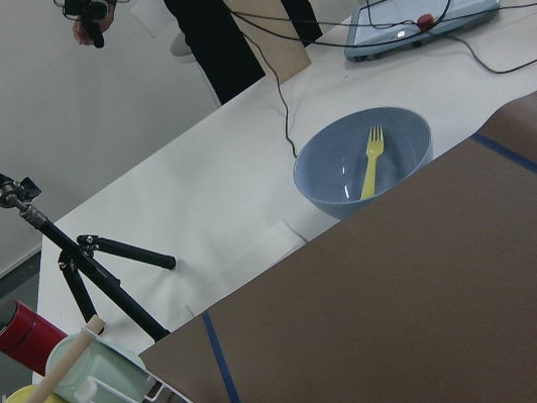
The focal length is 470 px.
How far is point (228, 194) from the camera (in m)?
0.916
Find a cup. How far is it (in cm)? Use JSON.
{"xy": [15, 329], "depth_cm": 51.9}
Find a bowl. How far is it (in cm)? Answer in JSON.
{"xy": [331, 163], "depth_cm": 72.6}
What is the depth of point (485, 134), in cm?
54.6
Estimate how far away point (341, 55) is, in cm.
105.6
